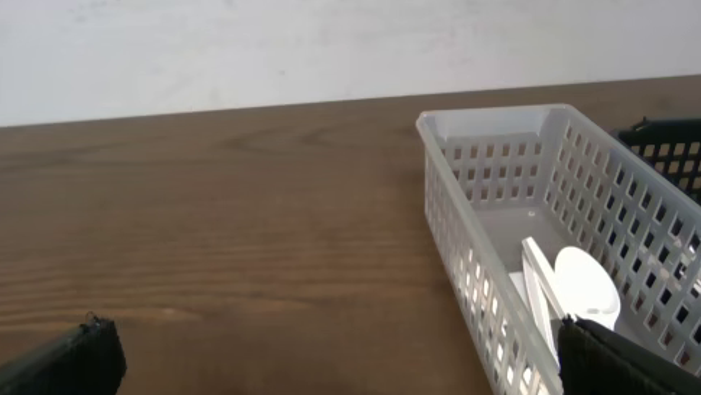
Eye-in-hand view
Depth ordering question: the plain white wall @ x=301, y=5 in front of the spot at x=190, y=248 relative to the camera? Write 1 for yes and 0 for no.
0
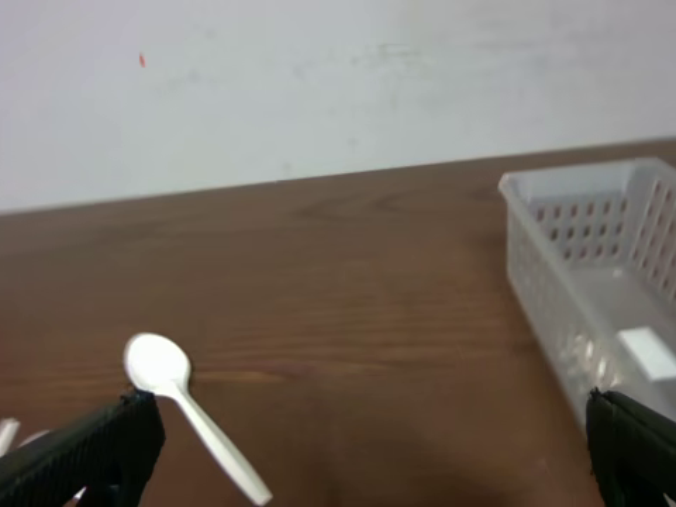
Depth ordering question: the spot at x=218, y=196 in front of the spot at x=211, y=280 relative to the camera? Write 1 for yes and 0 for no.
0
